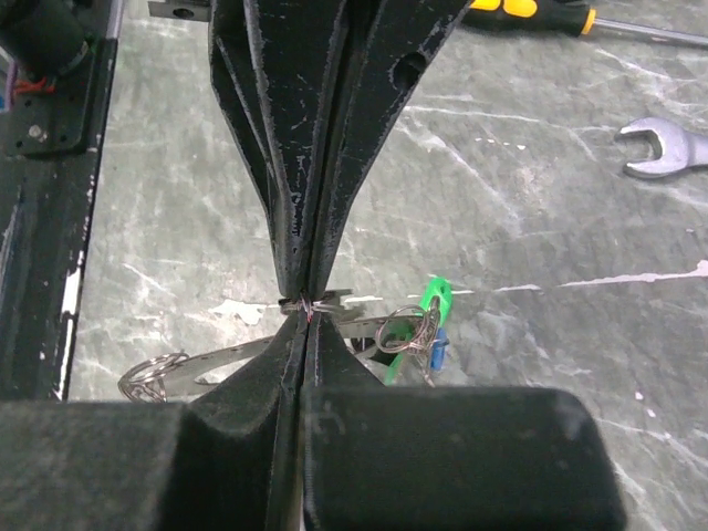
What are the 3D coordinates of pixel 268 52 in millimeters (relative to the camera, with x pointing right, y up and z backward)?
(-17, 43, -96)

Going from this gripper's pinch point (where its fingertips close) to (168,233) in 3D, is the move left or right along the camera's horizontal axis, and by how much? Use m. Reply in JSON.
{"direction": "left", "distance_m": 0.124}

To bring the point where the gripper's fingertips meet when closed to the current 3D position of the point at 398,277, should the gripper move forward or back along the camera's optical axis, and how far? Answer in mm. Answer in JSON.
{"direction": "forward", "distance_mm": 170}

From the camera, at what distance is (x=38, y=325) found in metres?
0.335

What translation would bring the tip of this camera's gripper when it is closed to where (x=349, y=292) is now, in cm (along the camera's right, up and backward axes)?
(0.9, 0.0, -16.6)

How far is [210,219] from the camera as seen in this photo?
13.72 inches

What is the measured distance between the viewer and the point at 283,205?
0.127 m

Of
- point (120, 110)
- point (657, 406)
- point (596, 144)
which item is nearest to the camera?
point (657, 406)

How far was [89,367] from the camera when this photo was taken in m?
0.322

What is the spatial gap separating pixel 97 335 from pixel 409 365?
0.217m

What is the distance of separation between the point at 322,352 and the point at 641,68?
36.0 cm

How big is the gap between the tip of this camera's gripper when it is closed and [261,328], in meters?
0.178

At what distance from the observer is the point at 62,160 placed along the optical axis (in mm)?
379

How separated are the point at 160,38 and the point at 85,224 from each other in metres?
0.180

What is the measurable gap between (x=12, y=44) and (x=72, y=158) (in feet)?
0.311

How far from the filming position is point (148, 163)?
371 millimetres

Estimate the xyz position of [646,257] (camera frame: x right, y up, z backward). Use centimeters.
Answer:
(18.2, 0.5, -30.6)

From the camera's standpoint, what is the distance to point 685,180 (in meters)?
0.319

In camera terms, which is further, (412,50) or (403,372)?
(403,372)

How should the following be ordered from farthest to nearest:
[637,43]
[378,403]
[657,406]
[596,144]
[637,43]
[596,144]
[657,406]
[378,403]

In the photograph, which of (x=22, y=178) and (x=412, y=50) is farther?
(x=22, y=178)

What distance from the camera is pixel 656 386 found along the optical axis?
0.926 feet

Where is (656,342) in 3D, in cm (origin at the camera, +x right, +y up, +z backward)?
(17.8, -4.5, -29.0)

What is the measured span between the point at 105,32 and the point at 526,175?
381mm

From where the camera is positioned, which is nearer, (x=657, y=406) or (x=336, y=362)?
(x=336, y=362)

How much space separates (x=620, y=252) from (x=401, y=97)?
0.253 meters

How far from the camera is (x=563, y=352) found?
29.4 centimetres
